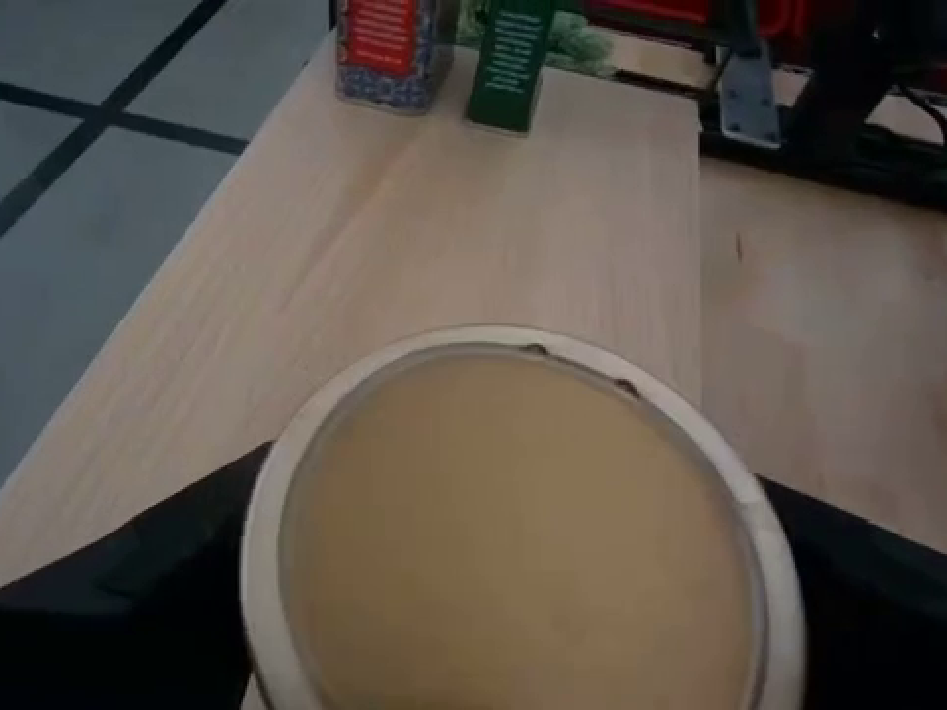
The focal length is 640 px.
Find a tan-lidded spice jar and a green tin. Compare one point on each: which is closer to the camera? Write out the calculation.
Tan-lidded spice jar: pixel (513, 523), depth: about 8.2 cm
Green tin: pixel (511, 58), depth: about 27.6 cm
Compare the depths: 8.2 < 27.6
Closer: tan-lidded spice jar
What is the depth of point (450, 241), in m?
0.248
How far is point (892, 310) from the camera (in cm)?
46.3
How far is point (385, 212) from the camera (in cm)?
25.5
